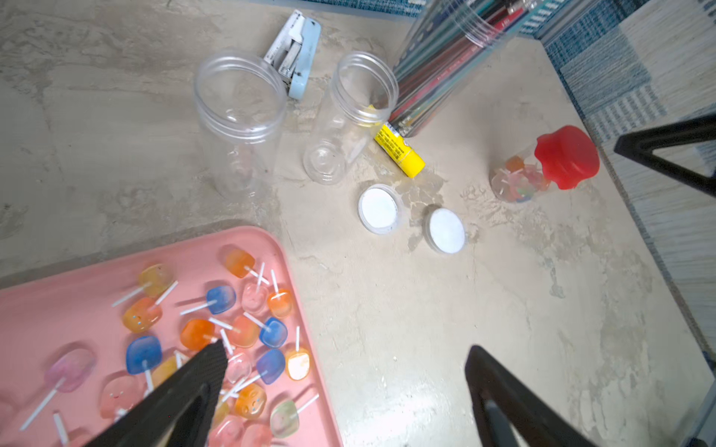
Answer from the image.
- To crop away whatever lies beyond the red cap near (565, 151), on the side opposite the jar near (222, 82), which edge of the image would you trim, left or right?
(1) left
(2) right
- (2) right
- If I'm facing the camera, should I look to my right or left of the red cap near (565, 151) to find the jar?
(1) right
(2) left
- (1) right
